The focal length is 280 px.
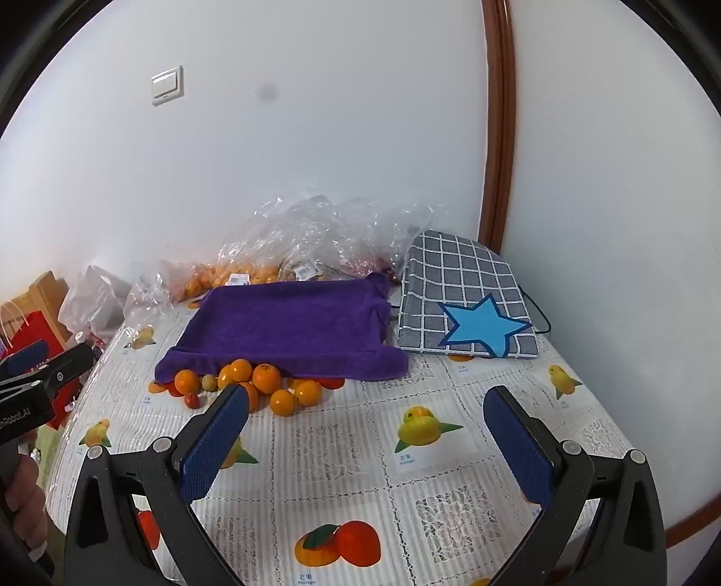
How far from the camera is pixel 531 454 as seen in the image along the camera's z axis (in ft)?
0.21

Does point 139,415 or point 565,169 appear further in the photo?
point 565,169

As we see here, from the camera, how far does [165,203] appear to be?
0.53m

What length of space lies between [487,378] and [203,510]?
41.1cm

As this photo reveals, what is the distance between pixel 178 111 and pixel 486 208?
829 millimetres

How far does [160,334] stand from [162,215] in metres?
0.33

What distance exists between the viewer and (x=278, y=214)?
600 millimetres

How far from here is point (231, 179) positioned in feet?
1.80

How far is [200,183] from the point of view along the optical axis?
53.4cm

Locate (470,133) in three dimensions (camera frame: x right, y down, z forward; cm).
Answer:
(26.6, -43.9, 57.3)

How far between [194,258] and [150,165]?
287mm

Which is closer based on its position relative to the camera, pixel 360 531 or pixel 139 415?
pixel 360 531

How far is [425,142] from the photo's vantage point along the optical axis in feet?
1.90

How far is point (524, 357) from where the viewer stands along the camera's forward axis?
1.278 ft

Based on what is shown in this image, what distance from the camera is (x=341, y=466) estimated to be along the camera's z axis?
0.27m

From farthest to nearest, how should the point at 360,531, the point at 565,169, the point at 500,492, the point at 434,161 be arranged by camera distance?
1. the point at 434,161
2. the point at 565,169
3. the point at 500,492
4. the point at 360,531

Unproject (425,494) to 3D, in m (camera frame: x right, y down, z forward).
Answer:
(0.063, 0.198, 0.238)

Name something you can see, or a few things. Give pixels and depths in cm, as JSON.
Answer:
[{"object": "blue star", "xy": [468, 307], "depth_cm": 48.1}, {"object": "purple towel", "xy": [288, 325], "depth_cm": 47.7}]
